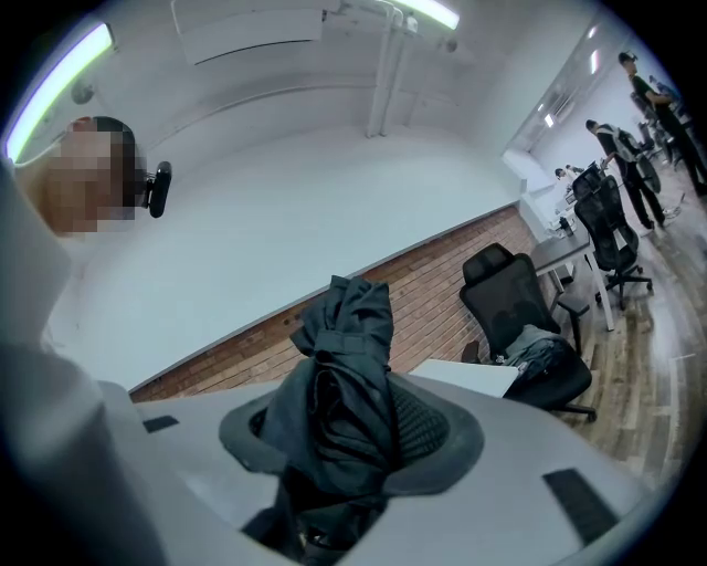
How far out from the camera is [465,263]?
99.8 centimetres

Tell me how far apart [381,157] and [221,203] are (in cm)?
141.1

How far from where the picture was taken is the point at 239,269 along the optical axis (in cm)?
83.8

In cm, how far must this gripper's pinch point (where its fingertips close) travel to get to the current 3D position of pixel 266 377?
95.0

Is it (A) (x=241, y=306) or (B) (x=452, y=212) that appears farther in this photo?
(B) (x=452, y=212)

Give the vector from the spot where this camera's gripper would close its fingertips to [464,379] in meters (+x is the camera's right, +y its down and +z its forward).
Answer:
(0.444, 0.309, 0.423)

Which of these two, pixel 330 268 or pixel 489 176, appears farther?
pixel 489 176

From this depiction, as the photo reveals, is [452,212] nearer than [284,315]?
No

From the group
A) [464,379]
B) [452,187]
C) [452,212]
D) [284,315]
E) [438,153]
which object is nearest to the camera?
[464,379]

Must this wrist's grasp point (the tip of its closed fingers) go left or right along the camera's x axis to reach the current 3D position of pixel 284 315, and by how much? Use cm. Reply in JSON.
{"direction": "left", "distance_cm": 38.9}

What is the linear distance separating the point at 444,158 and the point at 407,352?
2.09 m

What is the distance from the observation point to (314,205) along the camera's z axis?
1033 millimetres

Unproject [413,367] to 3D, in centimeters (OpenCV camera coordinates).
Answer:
(36.5, 48.2, 90.7)

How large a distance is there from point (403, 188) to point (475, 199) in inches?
32.64

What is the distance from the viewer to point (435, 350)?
950 millimetres

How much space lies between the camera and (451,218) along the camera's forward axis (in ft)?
3.83

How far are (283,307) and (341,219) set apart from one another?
2.114ft

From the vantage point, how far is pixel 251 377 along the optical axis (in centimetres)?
78.4

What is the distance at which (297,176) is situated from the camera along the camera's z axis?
1108mm

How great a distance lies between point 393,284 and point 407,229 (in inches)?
15.22

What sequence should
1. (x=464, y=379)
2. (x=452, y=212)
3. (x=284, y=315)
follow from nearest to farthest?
1. (x=464, y=379)
2. (x=284, y=315)
3. (x=452, y=212)

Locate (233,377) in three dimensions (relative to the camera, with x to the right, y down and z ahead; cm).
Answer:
(-68.0, 51.9, 76.6)

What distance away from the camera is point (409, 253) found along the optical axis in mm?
1156

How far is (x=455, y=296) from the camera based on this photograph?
109.2 centimetres

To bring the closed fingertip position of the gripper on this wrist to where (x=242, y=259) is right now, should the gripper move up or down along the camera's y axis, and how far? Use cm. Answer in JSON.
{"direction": "up", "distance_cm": 21.3}

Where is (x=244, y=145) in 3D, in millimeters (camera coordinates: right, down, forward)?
(-1075, -1413, 1187)

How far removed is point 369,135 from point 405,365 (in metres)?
2.13
